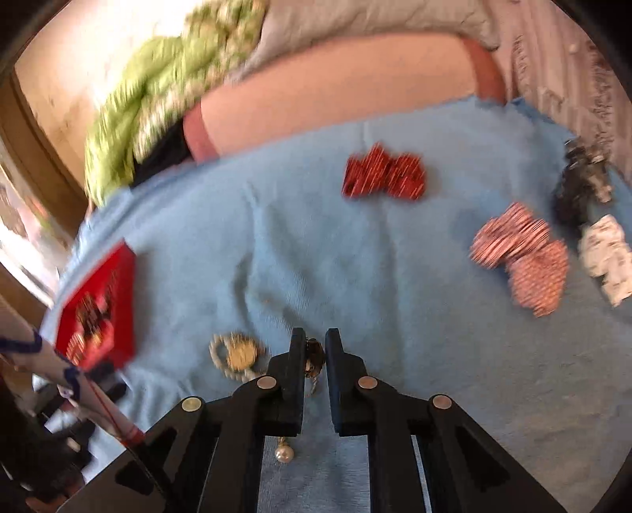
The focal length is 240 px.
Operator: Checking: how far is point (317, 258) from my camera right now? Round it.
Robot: 22 centimeters
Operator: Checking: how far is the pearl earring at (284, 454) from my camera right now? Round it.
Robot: 12 centimeters
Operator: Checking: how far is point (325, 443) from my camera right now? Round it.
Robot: 12 centimeters
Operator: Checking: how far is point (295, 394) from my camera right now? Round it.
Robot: 8 centimeters
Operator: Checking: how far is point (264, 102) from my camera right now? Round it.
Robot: 42 centimeters
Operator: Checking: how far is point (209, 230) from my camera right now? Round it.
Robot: 31 centimeters
